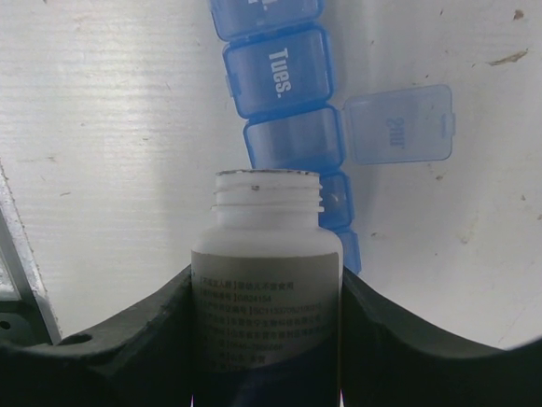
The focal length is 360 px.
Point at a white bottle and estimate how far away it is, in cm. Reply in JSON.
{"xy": [266, 308], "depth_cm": 10.0}
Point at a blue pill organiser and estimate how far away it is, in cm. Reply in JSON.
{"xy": [275, 70], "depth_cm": 13.4}
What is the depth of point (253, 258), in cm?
10.0
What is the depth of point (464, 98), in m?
0.162
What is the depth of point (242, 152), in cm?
17.1
